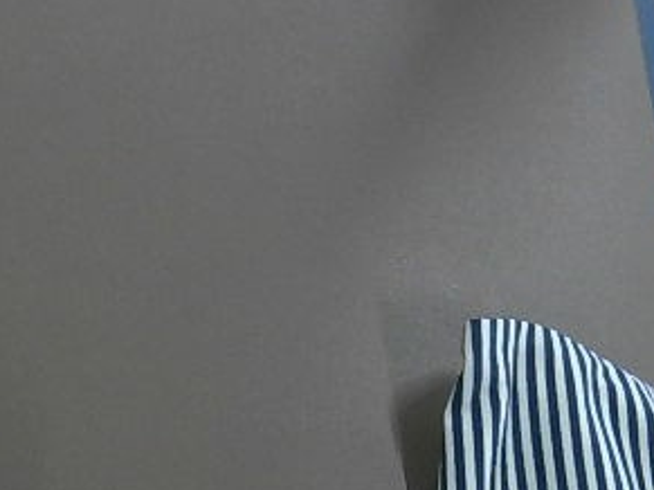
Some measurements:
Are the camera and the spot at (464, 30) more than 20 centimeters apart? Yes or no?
yes

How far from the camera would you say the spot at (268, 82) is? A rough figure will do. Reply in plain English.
The spot at (268, 82) lies at roughly 38 centimeters from the camera.

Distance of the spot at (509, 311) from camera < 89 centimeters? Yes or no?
yes

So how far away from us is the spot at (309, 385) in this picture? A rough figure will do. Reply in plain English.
From where the picture was taken, the spot at (309, 385) is about 34 centimeters away.

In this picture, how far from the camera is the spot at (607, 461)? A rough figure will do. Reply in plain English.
From the viewpoint of this photo, the spot at (607, 461) is 34 centimeters away.

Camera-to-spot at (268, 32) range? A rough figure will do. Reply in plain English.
The range from the camera to the spot at (268, 32) is 39 centimeters.

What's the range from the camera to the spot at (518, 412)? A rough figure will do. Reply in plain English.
The distance from the camera to the spot at (518, 412) is 34 centimeters.

